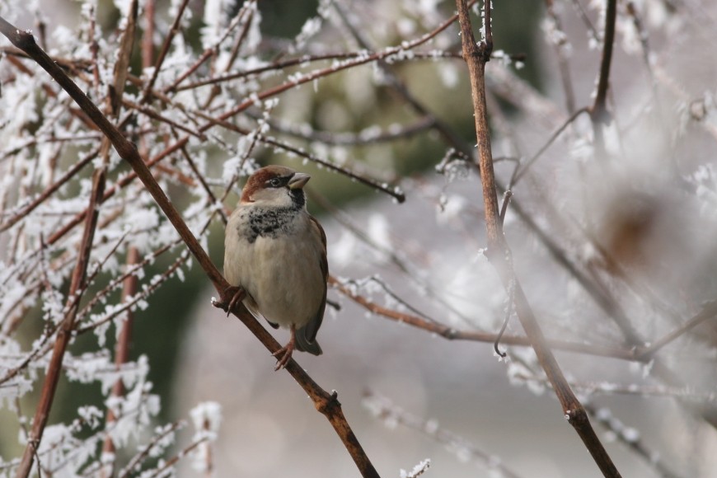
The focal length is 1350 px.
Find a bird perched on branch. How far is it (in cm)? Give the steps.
Pixel: (278, 258)
Edge pixels: (264, 167), (288, 362)
Size in the image = √((288 − 264)² + (362 − 167)²) = 196 px
Physical size ≈ 11.8 cm
Distance from the camera = focal length × physical size / size in the image = 1350 × 11.8 / 196 = 81.3 cm
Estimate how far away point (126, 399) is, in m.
0.796
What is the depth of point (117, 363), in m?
0.770
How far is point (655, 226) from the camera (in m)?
0.724
